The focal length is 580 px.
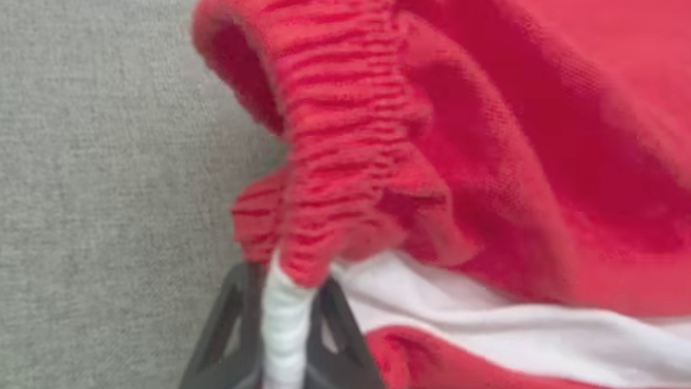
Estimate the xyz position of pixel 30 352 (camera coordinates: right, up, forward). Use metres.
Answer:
(-0.066, -0.033, 0.111)

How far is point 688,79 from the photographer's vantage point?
14.3 centimetres

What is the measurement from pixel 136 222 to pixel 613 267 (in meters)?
0.11

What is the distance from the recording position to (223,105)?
168 millimetres

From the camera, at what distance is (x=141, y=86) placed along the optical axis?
16.6cm

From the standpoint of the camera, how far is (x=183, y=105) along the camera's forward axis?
165 mm

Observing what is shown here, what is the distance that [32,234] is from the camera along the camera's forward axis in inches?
5.03

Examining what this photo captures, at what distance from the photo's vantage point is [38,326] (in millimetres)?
115

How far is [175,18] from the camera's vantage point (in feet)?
0.62

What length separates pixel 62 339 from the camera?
0.12 meters

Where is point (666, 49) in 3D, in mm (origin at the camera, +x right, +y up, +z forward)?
(79, 36, 151)

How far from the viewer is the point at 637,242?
5.71 inches

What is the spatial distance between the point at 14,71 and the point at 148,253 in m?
0.07

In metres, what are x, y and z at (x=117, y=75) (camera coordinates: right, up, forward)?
(-0.067, 0.035, 0.166)
